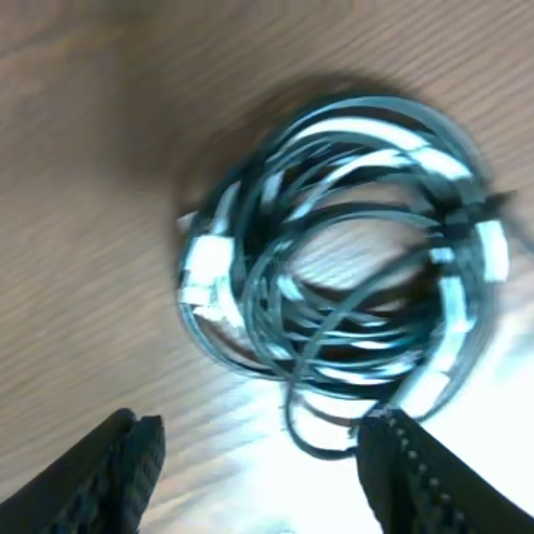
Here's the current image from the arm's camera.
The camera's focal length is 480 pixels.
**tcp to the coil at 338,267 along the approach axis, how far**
Around 108 mm.

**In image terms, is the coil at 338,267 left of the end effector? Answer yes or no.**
No.

